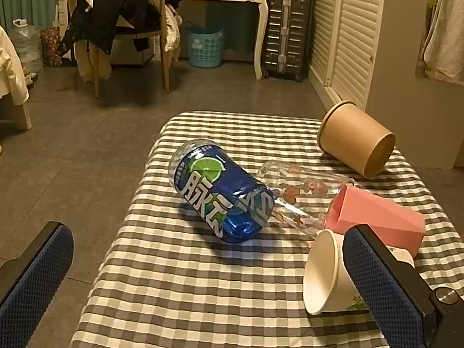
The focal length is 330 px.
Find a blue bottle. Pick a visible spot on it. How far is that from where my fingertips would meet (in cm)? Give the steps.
Where the fingertips would meet: pixel (207, 218), depth ≈ 13.1 cm
Blue bottle: pixel (233, 201), depth ≈ 28.8 cm
Forward = object depth - fingertip depth = 28.8 - 13.1 = 15.7 cm
Right of the fingertips ≈ 2.2 cm
Down from the fingertips ≈ 2.7 cm
Distance = √(forward² + right² + down²) = √(15.7² + 2.2² + 2.7²) = 16.1 cm
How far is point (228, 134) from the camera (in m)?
0.531
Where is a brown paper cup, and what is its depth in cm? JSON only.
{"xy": [351, 136], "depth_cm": 41.6}
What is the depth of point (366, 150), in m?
0.397
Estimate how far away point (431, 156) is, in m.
1.349
